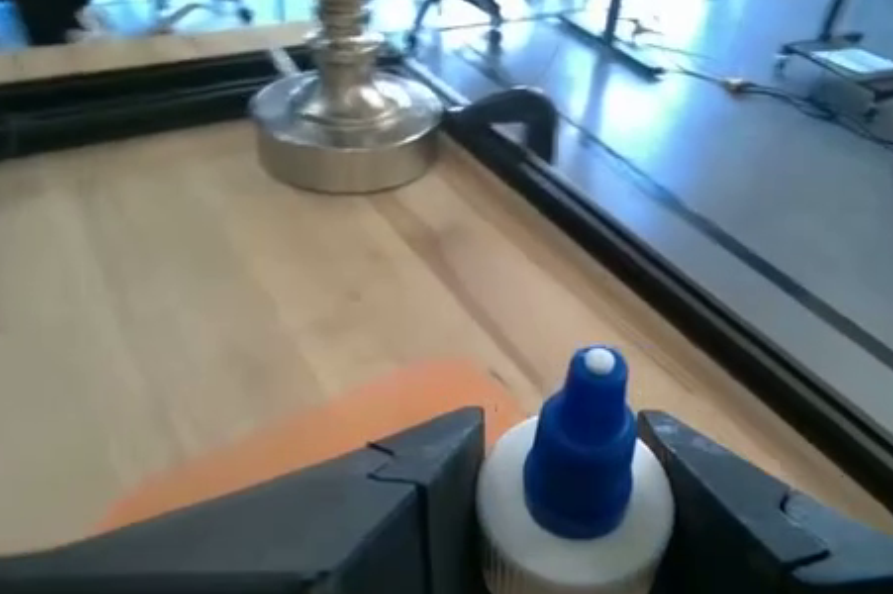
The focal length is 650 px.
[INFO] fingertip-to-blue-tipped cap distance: 3 centimeters
